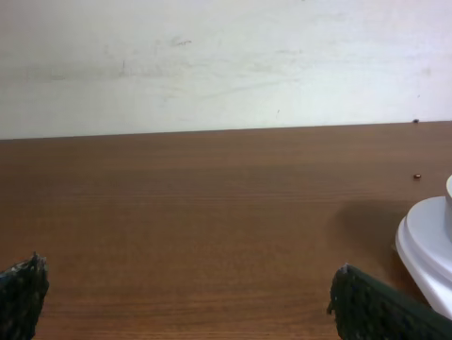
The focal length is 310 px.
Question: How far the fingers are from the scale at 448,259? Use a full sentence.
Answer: The straight-line distance between the gripper tips and the scale at 448,259 is 27.4 centimeters.

